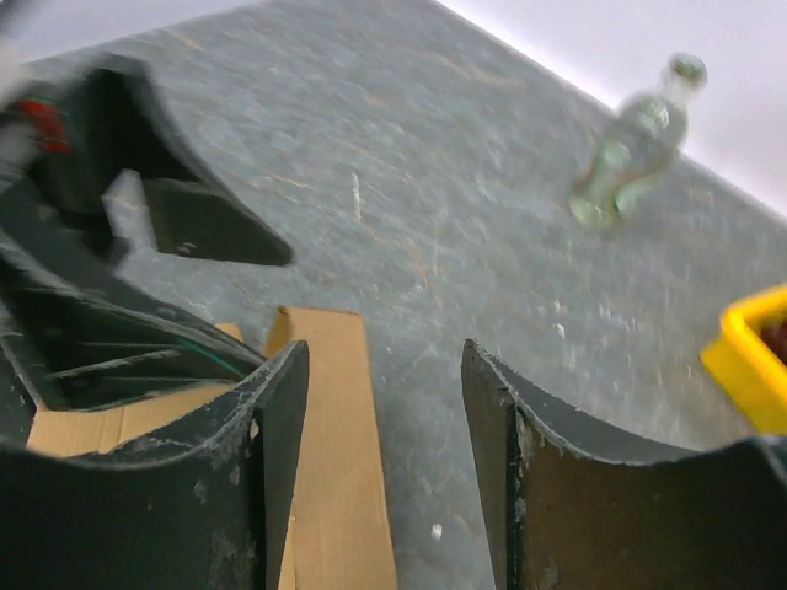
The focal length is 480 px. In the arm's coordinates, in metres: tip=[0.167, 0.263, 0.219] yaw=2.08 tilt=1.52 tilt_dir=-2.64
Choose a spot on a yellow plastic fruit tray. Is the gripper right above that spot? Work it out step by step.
Yellow plastic fruit tray: pixel (753, 375)
Going straight down, the gripper lands at: (357, 467)
Gap right in the picture ~ 0.311 m
Gap up in the picture ~ 0.094 m
Picture right, in the arm's axes = (cos(yaw), sin(yaw)) = (cos(2.08), sin(2.08)) = (-0.487, 0.873)
Picture up, in the arm's axes = (-sin(yaw), cos(yaw)) = (-0.873, -0.487)
Move = gap right * picture right + gap up * picture up = 0.311 * (-0.487, 0.873) + 0.094 * (-0.873, -0.487) = (-0.234, 0.226) m
Target = tip + move = (0.167, 0.263) + (-0.234, 0.226) = (-0.067, 0.489) m
Distance to move = sqrt((-0.234)**2 + 0.226**2) = 0.325 m
Lined up (within 0.02 m)? 0.325 >= 0.02, so no
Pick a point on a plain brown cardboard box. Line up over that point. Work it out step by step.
Plain brown cardboard box: pixel (337, 550)
Going straight down, the gripper lands at: (357, 467)
Gap right in the picture ~ -0.008 m
Gap up in the picture ~ -0.038 m
Picture right, in the arm's axes = (cos(yaw), sin(yaw)) = (cos(2.08), sin(2.08)) = (-0.487, 0.873)
Picture up, in the arm's axes = (-sin(yaw), cos(yaw)) = (-0.873, -0.487)
Move = gap right * picture right + gap up * picture up = -0.008 * (-0.487, 0.873) + (-0.038) * (-0.873, -0.487) = (0.037, 0.012) m
Target = tip + move = (0.167, 0.263) + (0.037, 0.012) = (0.204, 0.275) m
Distance to move = sqrt(0.037**2 + 0.012**2) = 0.039 m
Lined up already (within 0.02 m)? 0.039 >= 0.02, so no
